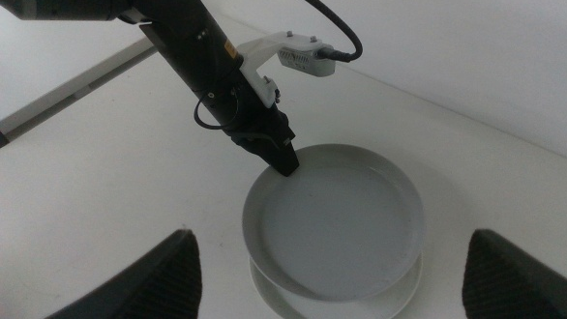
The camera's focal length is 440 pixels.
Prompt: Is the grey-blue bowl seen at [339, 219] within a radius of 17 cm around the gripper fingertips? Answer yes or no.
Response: No

